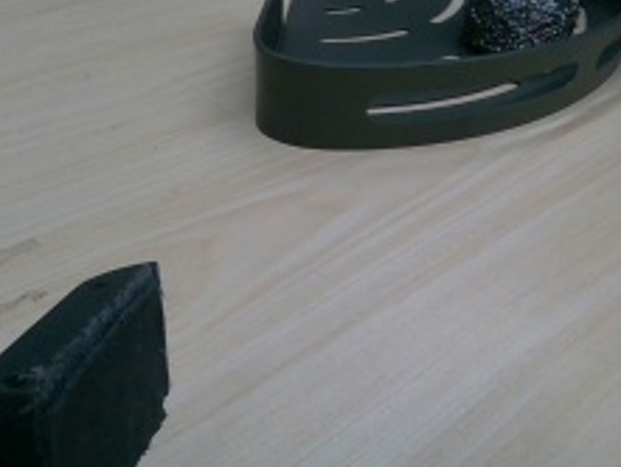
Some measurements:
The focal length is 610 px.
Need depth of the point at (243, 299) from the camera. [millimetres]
It's roughly 210 mm from the lens.
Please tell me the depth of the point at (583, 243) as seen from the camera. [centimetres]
It's about 23.2 cm away.
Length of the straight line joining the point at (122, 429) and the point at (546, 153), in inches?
The distance is about 9.6 in.
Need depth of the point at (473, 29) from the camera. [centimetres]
34.5 cm or so.
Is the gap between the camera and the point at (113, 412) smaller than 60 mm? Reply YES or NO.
NO
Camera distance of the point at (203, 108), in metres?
Its depth is about 0.301 m.
